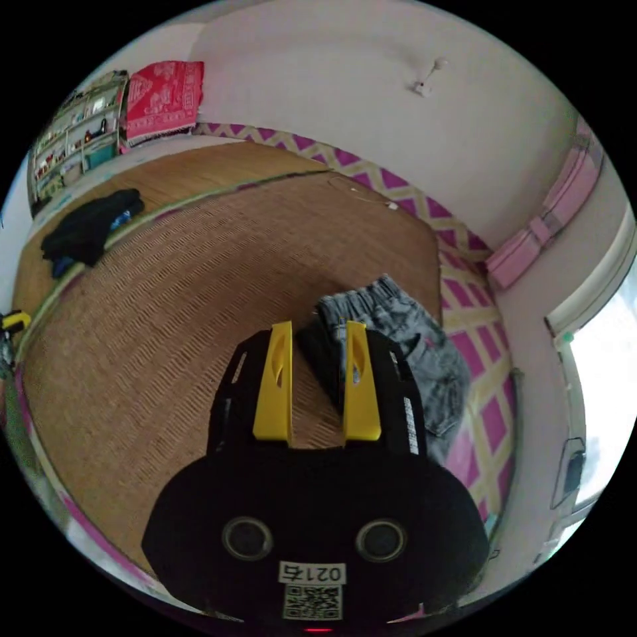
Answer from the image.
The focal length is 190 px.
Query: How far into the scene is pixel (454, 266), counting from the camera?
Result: Roughly 1.119 metres from the viewpoint.
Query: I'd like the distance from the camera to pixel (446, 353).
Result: I'd say 0.496 metres.
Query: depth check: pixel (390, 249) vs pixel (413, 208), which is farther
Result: Pixel (413, 208) is the farther one.
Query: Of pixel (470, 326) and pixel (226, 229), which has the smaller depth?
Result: The nearer one is pixel (226, 229).
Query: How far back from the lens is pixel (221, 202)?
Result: Approximately 0.668 metres.
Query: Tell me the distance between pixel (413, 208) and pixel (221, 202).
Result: About 1.562 metres apart.
